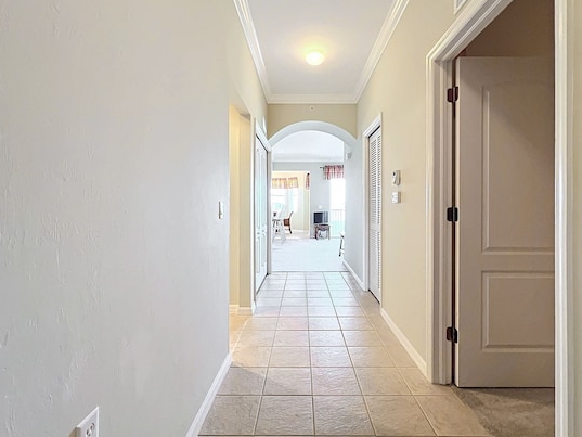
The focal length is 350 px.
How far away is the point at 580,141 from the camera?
38.7 inches

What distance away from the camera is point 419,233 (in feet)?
7.73

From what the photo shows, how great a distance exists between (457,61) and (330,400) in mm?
2127

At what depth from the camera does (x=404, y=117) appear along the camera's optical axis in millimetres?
2668

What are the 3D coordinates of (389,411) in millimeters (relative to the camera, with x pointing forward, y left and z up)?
(1926, -538, -1043)

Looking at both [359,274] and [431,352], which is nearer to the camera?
[431,352]

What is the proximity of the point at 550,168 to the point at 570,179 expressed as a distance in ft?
3.98

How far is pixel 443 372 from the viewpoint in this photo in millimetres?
2172

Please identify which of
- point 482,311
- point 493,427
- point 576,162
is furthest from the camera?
point 482,311

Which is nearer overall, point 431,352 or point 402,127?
point 431,352

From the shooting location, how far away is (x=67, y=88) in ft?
2.58

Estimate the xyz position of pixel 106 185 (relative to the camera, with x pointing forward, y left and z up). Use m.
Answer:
(0.95, 0.50, 0.09)

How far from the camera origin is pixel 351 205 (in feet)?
18.8

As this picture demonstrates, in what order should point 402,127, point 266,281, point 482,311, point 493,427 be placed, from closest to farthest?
point 493,427
point 482,311
point 402,127
point 266,281

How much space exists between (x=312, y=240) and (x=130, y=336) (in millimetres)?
10310

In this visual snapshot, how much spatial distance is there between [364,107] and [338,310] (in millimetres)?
2521

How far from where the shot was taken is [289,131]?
528 centimetres

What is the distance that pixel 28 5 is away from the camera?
68 centimetres

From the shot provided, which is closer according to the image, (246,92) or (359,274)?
(246,92)

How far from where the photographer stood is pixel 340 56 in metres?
3.65

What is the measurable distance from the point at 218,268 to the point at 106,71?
1.45 meters

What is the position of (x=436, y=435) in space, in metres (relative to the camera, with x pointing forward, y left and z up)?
(1.73, -0.71, -1.06)

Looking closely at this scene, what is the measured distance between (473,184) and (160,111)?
1.75 m
